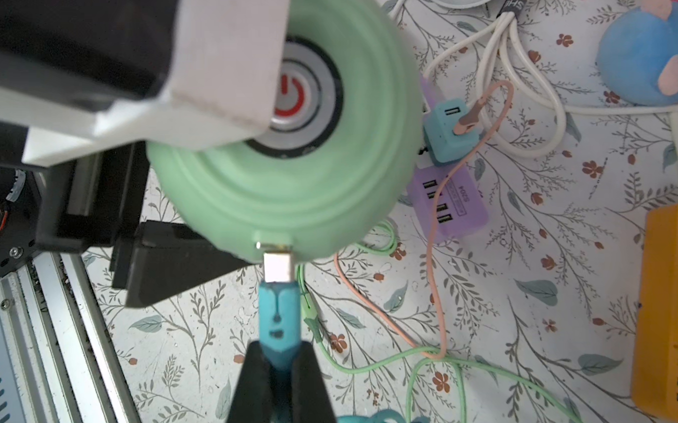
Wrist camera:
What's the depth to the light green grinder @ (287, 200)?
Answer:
Around 7.6 cm.
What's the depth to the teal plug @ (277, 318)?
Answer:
Around 8.4 cm.
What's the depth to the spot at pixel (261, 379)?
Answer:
Around 8.0 cm.
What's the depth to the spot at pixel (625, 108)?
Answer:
Around 37.5 cm.
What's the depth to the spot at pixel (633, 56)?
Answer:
Around 33.4 cm.
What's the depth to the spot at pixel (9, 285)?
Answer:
Around 31.9 cm.
